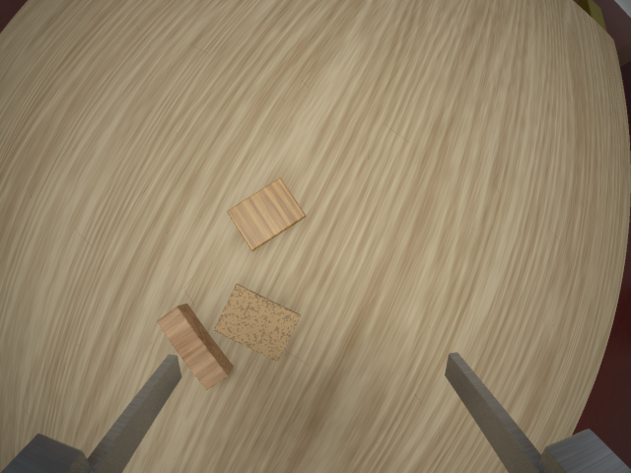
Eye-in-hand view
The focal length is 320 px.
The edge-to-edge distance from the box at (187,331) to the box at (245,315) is 8 mm.
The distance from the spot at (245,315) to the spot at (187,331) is 50 mm.
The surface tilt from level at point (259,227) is 0 deg.
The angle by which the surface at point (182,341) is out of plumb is 90 deg.
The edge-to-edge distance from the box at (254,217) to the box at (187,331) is 75 mm.
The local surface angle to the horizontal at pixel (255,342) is 0 deg.
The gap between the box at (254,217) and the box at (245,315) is 31 mm.
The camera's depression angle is 81 deg.
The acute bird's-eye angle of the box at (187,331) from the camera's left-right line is 54 deg.
